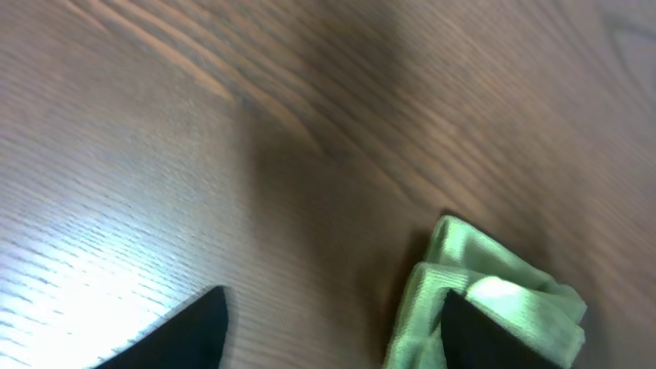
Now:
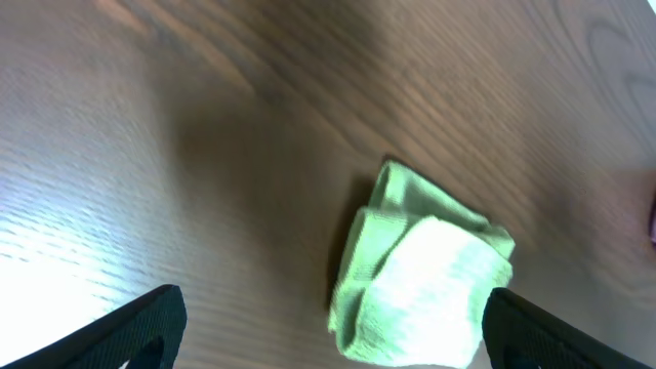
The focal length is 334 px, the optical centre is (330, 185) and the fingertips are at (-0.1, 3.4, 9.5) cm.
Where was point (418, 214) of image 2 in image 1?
[478, 271]
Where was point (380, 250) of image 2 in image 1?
[439, 306]
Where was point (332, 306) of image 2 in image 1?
[388, 360]
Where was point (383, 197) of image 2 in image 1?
[442, 251]
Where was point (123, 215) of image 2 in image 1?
[202, 261]
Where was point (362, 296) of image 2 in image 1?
[421, 354]
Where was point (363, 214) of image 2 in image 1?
[422, 269]
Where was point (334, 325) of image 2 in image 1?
out of view
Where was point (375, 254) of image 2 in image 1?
[434, 310]
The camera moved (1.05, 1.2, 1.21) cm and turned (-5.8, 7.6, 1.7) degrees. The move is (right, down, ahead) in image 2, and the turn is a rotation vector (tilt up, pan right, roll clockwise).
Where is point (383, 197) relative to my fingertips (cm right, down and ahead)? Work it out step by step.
Same point in image 1: (442, 251)
Lens distortion: small
Corrected for the turn = (442, 251) rotated by (5.8, -7.6, -1.7) degrees = (395, 212)
Parallax in y = 212 - 197 = 15 px
Pixels from centre = 212 - 185 = 27 px
Depth = (focal length × move down - pixels from centre × move ahead) / parallax = (334 × 1.2 - 27 × 1.21) / 15 = (400.8 - 32.67) / 15 = 368.13 / 15 = 24.5 cm
Right of the camera = (x - centre x) × depth / focal length = (383 - 330) × 24.5 / 334 = 3.9 cm
Down from the camera = (y - centre y) × depth / focal length = (197 - 185) × 24.5 / 334 = 0.9 cm
From the fingertips = (right, down, depth) - fingertips = (3.9, 0.9, 24.5) - (-0.1, 3.4, 9.5) = (4.0, -2.5, 15.0) cm
Would the fingertips close on that exact spot? no
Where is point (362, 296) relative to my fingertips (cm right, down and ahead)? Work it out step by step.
Same point in image 1: (421, 354)
Lens distortion: small
Corrected for the turn = (421, 354) rotated by (5.8, -7.6, -1.7) degrees = (376, 308)
Parallax in x = 376 - 362 = 14 px
Pixels from centre = 376 - 330 = 46 px
Depth = (focal length × move right - pixels from centre × move ahead) / parallax = (334 × 1.05 - 46 × 1.21) / 14 = (350.7 - 55.66) / 14 = 295.04 / 14 = 21.1 cm
Right of the camera = (x - centre x) × depth / focal length = (362 - 330) × 21.1 / 334 = 2.0 cm
Down from the camera = (y - centre y) × depth / focal length = (296 - 185) × 21.1 / 334 = 7.0 cm
From the fingertips = (right, down, depth) - fingertips = (2.0, 7.0, 21.1) - (-0.1, 3.4, 9.5) = (2.1, 3.6, 11.6) cm
Would the fingertips close on that exact spot? no
